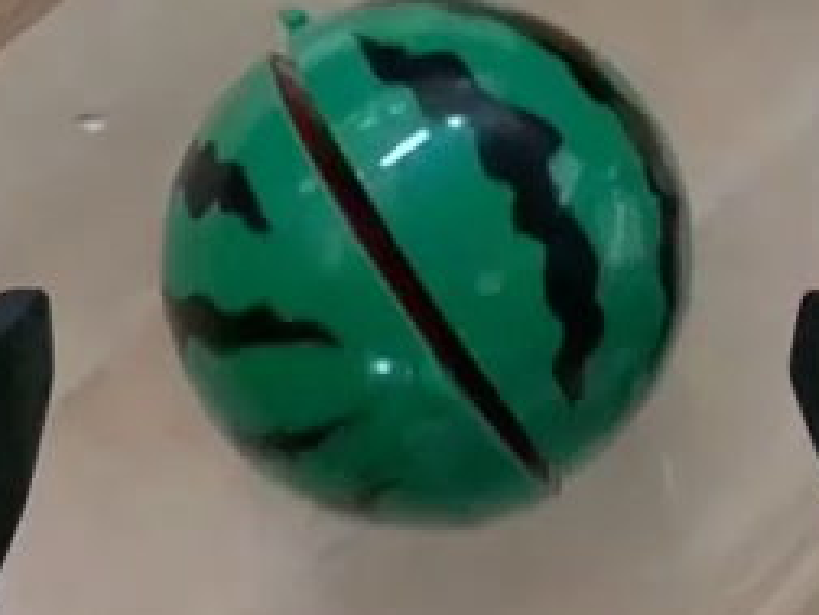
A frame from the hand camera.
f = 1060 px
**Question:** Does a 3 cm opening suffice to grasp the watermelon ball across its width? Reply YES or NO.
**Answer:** NO.

